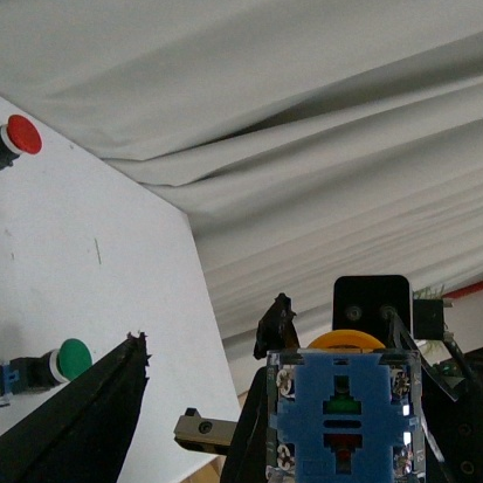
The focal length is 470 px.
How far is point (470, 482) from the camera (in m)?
0.151
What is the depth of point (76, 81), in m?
0.518
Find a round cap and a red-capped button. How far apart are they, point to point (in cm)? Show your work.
Round cap: at (75, 359), depth: about 38.7 cm
Red-capped button: at (23, 133), depth: about 42.3 cm
Difference in the image plane: about 20.7 cm
Depth difference = 42.3 - 38.7 = 3.6 cm
Total distance = sqrt(difference in the image plane^2 + depth difference^2) = sqrt(20.7^2 + 3.6^2) = 21.0 cm
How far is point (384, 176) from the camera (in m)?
0.981
